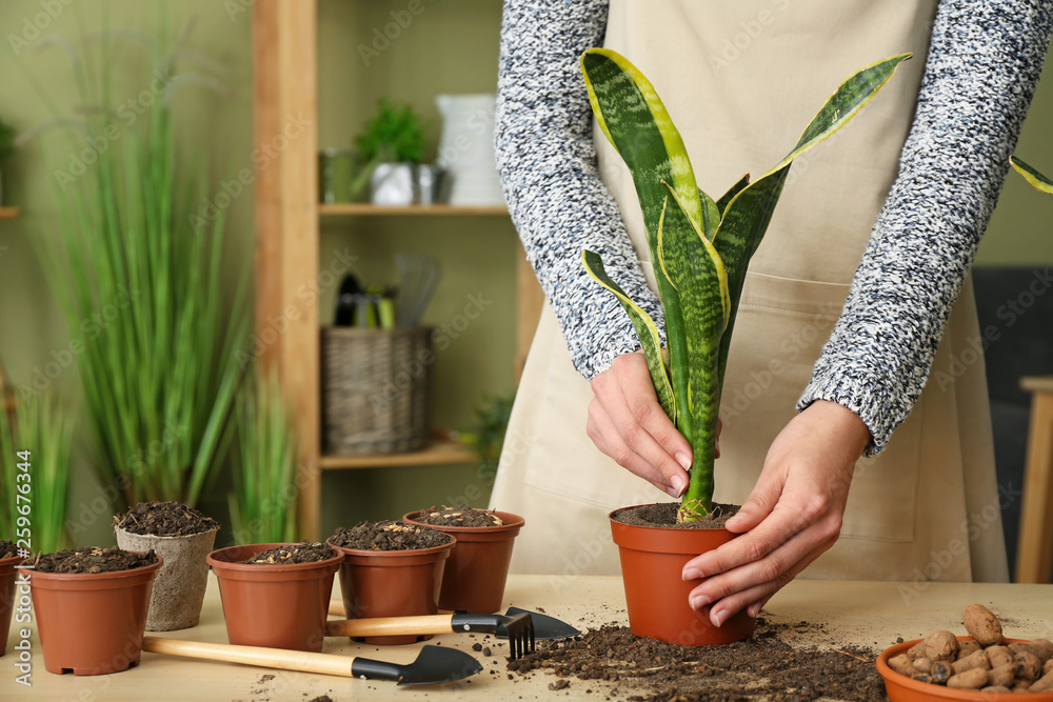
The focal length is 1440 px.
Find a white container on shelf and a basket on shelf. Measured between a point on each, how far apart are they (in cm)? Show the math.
White container on shelf: at (469, 149), depth ≈ 225.4 cm
Basket on shelf: at (376, 389), depth ≈ 218.3 cm
Offset in the image plane ≈ 40.0 cm
Depth offset = 225.4 − 218.3 = 7.1 cm
Distance = √(offset in the image plane² + depth offset²) = √(40.0² + 7.1²) = 40.6 cm
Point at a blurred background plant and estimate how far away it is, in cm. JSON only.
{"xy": [142, 273], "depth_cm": 206.6}
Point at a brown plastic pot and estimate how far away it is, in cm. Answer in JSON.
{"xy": [668, 585], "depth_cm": 107.9}
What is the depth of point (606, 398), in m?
1.159
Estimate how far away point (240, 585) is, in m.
1.049
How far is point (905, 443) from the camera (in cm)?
135.5
